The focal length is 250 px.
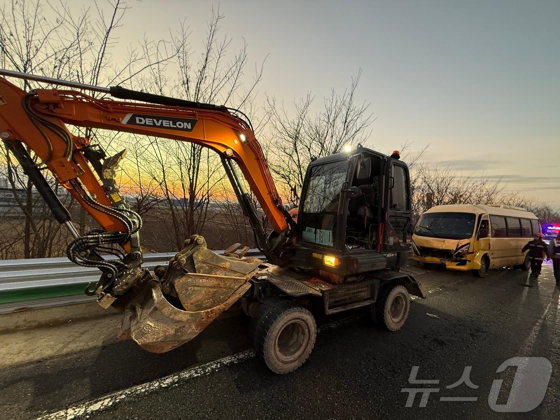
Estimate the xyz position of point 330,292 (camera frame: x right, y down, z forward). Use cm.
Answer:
(71, 118, 355)

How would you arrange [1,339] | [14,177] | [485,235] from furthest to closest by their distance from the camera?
[485,235] → [14,177] → [1,339]

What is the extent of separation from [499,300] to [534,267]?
17.1 feet

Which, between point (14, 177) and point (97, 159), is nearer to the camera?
point (97, 159)

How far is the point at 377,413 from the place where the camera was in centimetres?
235

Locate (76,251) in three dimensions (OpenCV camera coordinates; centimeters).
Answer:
(-203, 41, 248)

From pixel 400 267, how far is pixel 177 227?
5.69m

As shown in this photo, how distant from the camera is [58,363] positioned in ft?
9.21

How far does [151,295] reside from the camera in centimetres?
270

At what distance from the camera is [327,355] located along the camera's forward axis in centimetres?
324

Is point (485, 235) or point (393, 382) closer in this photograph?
point (393, 382)

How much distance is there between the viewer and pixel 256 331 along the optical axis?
2.90 m

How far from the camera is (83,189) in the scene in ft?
8.60

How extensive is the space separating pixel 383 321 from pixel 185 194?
18.9 feet

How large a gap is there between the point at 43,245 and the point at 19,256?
474mm

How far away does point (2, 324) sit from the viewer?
3.48 m

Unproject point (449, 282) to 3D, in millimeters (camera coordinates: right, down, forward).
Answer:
(4852, 2063, 7125)

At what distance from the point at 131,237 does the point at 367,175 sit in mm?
3238

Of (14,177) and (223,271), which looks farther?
(14,177)

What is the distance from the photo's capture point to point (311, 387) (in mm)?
2654

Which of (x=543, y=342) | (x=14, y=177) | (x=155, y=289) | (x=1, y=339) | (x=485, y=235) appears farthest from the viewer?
(x=485, y=235)

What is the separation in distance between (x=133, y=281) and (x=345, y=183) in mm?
2912

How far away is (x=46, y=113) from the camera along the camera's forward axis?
98.8 inches
